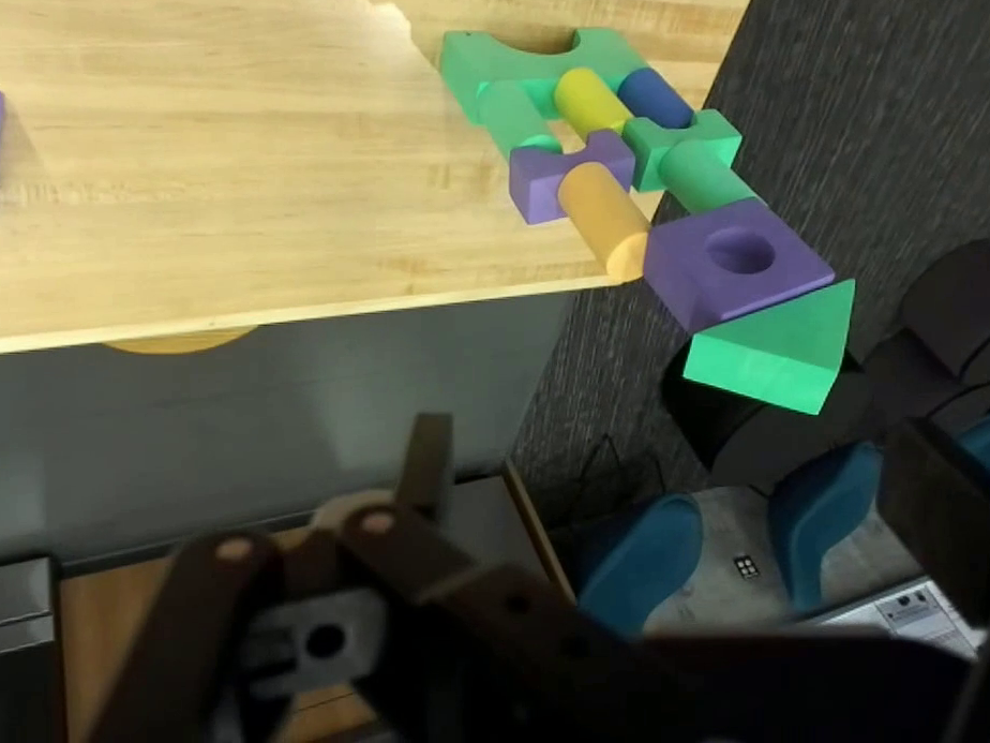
Coming at the green triangle from the side opposite the orange block at <602, 210>: is that the right or left in the camera image? Answer: Right.
Suppose something hits the green triangle on the side opposite the orange block at <602, 210>. Does the green triangle move left or right in the image? Answer: Left.
